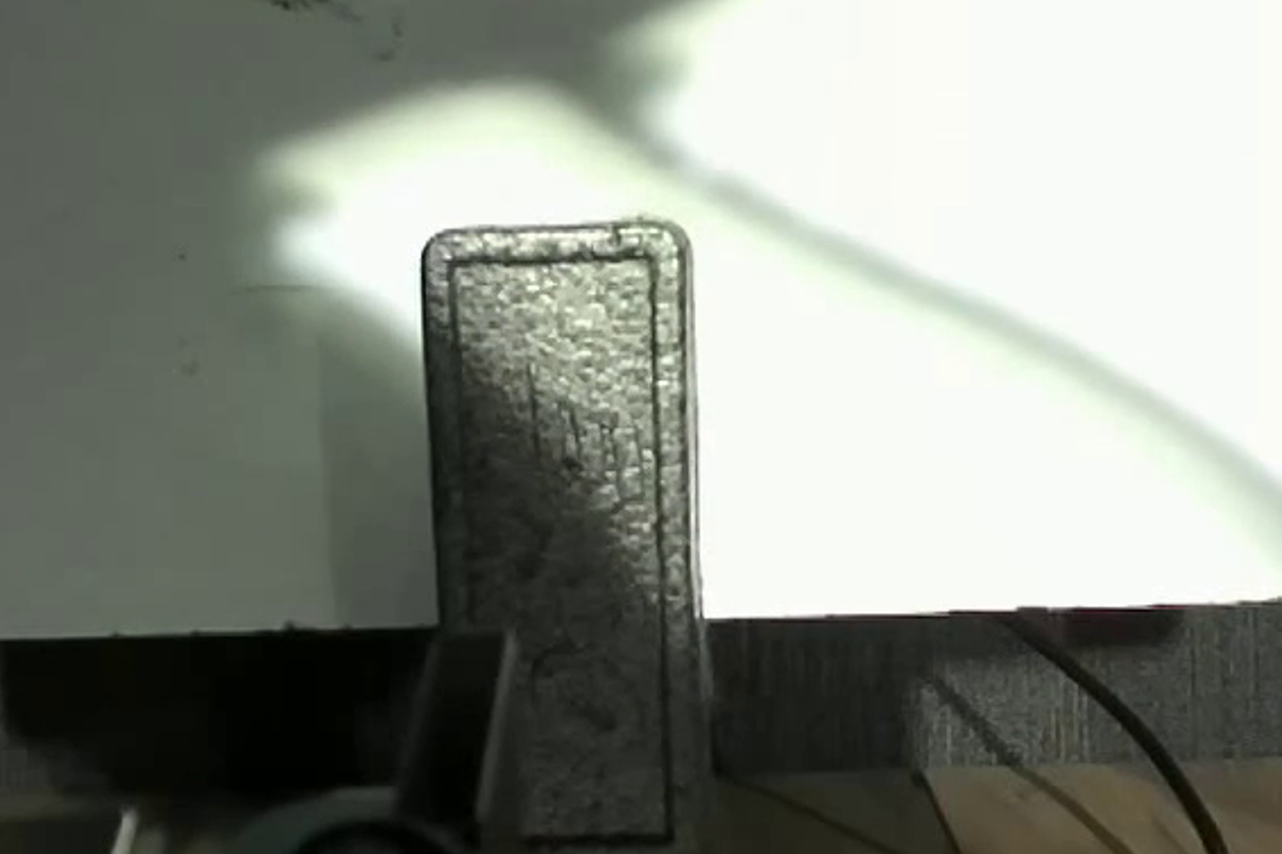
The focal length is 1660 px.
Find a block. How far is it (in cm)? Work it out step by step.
Location: (565, 467)
Endpoints: (437, 552), (699, 540)
Apparent span = √((699 - 437)² + (552 - 540)²) = 262 px
Physical span ≈ 5.3 cm
Depth = focal length · physical span / apparent span = 1660 · 5.3 / 262 = 33.6 cm
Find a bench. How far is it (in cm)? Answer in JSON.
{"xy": [116, 449], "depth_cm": 34.5}
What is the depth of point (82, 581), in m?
0.348
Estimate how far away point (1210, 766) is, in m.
1.196
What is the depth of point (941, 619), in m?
1.177
